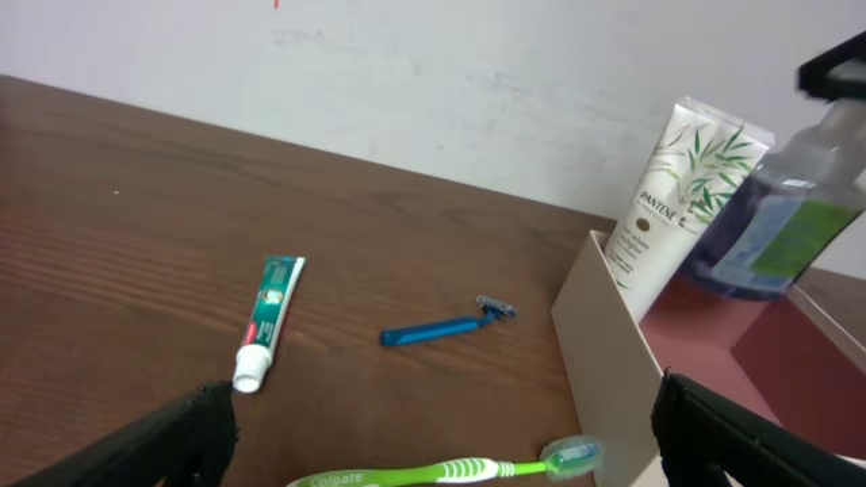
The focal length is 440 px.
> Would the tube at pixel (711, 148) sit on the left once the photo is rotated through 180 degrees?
yes
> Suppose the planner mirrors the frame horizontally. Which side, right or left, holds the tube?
left
